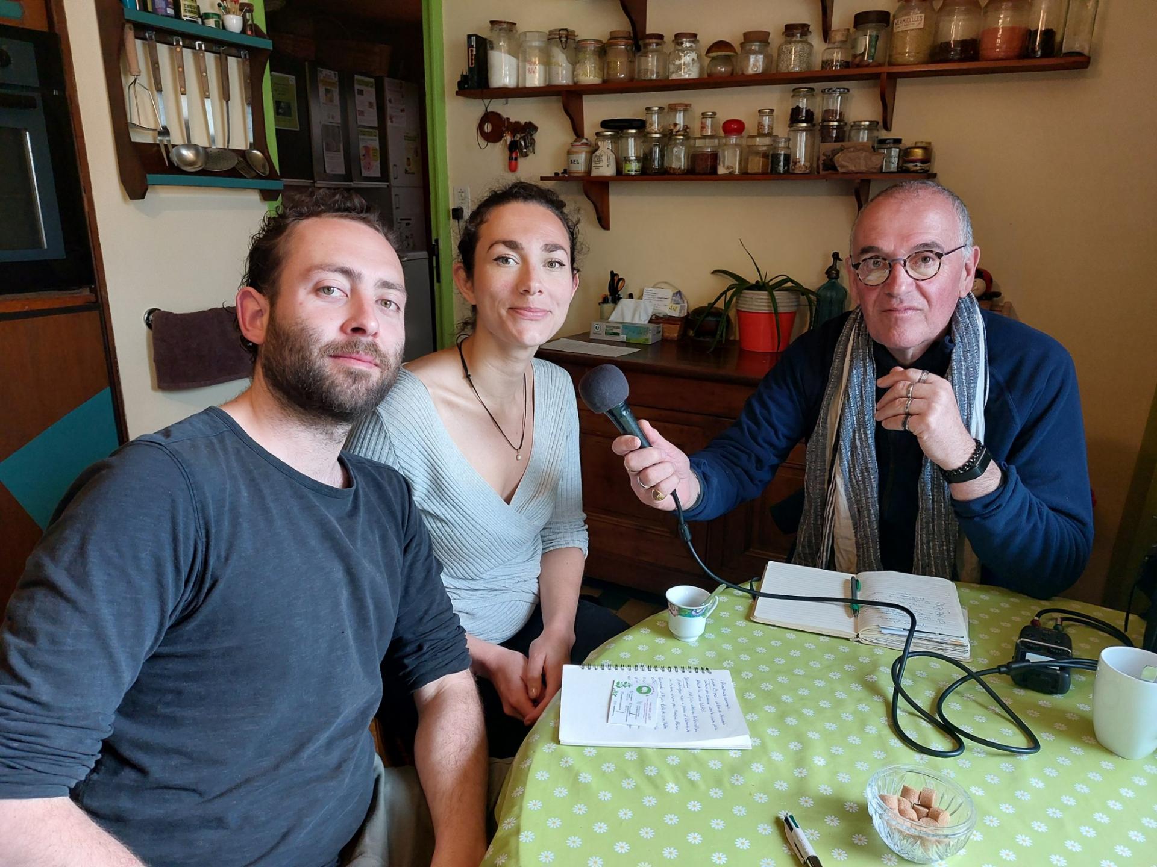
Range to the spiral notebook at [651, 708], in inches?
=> 42.5 inches.
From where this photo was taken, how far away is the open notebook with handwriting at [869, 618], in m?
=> Maybe 1.250 metres.
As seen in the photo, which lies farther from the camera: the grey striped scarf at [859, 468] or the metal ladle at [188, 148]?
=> The metal ladle.
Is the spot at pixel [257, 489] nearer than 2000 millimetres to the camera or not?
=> yep
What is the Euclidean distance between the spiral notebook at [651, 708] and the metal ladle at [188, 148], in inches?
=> Around 75.5 inches, point to point.
